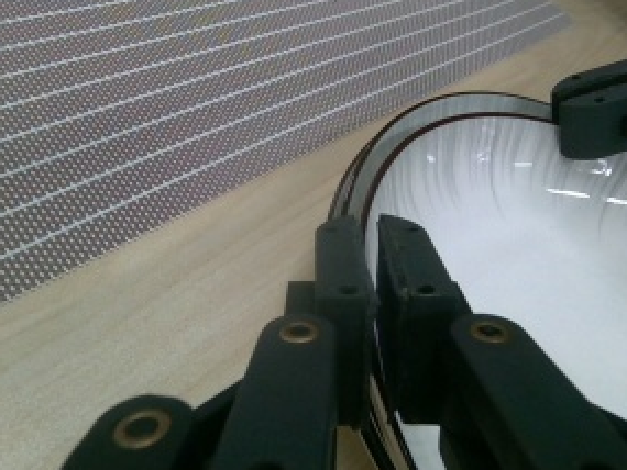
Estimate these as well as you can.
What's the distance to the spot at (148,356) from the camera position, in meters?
0.133
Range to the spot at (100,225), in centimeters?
14.8
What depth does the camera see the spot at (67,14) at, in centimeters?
18.7
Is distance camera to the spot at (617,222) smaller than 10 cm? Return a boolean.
false
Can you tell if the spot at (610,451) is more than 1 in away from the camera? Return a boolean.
true
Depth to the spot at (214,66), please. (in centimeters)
19.8
